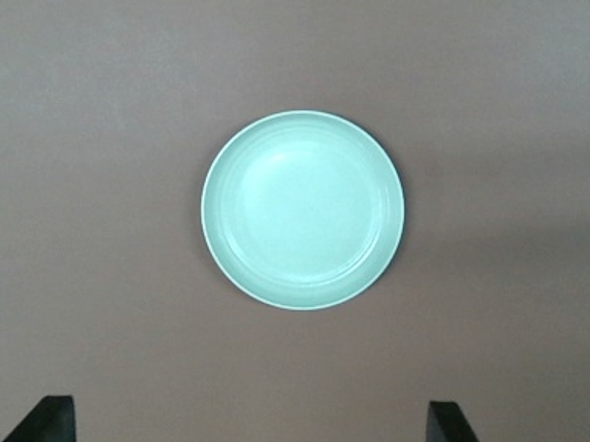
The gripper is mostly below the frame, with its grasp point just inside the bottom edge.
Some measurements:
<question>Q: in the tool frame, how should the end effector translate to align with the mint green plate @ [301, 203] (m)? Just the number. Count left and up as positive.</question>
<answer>(-0.021, +0.026)</answer>
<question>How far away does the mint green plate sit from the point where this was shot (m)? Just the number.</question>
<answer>0.606</answer>
